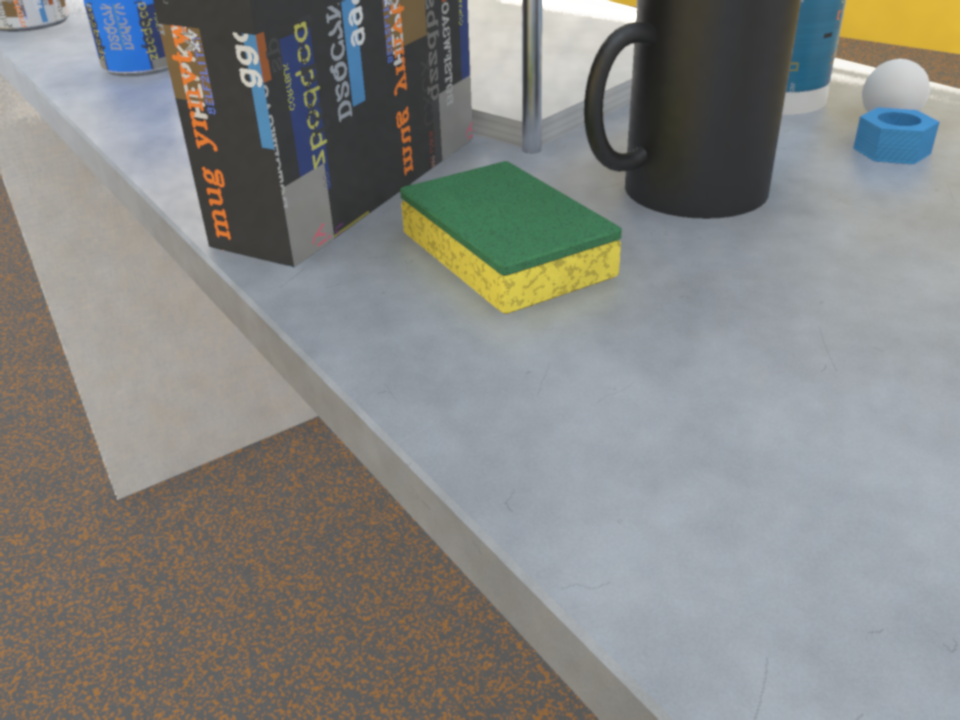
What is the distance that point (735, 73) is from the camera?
1.405ft

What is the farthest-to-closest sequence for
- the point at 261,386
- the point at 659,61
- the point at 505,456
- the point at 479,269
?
1. the point at 261,386
2. the point at 659,61
3. the point at 479,269
4. the point at 505,456

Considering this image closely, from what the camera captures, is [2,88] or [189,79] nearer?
[189,79]

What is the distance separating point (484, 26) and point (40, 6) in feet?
1.45

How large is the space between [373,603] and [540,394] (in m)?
0.92

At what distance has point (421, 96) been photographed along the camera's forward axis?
508 mm

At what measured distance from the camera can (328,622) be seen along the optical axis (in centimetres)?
116.8

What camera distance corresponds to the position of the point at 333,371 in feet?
1.20

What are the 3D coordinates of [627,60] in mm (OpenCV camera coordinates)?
(110, -223, 658)

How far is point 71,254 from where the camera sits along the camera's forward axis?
1165mm

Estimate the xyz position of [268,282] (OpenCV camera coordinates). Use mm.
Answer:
(-103, -38, 429)

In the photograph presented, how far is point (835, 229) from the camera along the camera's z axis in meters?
0.46

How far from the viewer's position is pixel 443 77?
20.69 inches

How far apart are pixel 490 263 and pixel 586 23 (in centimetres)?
44.5

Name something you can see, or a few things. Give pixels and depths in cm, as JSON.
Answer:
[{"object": "sponge", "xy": [511, 235], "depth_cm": 40.4}, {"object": "nut", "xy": [896, 135], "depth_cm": 51.7}]

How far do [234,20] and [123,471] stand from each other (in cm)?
112.3

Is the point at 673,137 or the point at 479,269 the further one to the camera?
the point at 673,137

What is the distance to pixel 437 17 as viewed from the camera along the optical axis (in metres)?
0.50
